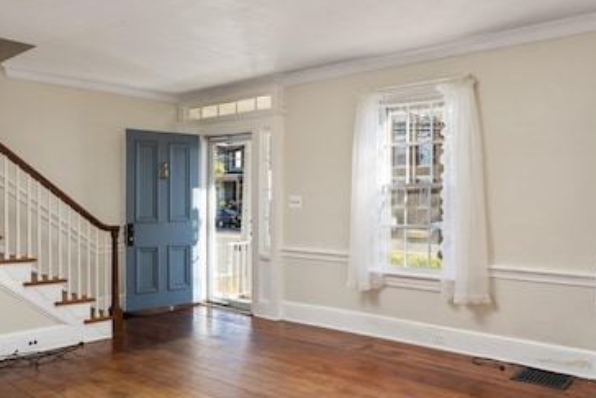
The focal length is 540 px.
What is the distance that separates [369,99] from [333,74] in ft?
1.89

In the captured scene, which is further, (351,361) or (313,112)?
(313,112)

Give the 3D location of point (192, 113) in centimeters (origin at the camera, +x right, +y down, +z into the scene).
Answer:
(-137, -110, 709)

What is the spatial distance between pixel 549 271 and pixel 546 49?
5.78 ft

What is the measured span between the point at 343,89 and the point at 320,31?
3.94 ft

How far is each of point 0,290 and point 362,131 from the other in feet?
11.7

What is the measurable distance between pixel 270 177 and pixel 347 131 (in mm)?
1110

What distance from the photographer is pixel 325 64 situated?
18.4 ft

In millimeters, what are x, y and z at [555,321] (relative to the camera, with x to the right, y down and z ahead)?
(2055, 982, 4265)

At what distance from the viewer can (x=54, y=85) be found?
6053 millimetres

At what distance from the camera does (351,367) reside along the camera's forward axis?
4400mm

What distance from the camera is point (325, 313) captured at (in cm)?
577

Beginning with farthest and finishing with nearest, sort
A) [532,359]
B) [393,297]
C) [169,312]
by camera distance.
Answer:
[169,312]
[393,297]
[532,359]

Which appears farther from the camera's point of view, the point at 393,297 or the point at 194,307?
the point at 194,307

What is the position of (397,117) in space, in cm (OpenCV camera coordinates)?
(98, -80, 537)

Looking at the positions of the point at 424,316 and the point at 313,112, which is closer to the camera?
the point at 424,316

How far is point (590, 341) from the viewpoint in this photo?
4095mm

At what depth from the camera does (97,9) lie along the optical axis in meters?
4.03

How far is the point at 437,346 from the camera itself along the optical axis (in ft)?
16.0

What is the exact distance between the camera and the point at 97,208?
21.1 feet

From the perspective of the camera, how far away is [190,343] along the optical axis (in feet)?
16.9

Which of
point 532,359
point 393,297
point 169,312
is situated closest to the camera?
point 532,359

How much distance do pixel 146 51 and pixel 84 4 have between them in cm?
116
